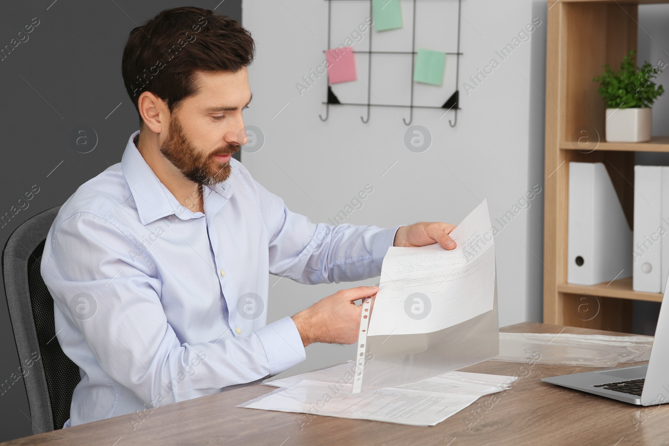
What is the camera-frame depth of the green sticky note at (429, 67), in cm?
480.1
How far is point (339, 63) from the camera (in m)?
4.947
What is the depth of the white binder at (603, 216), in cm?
451.1
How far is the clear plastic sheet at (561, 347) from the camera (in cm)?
393.8
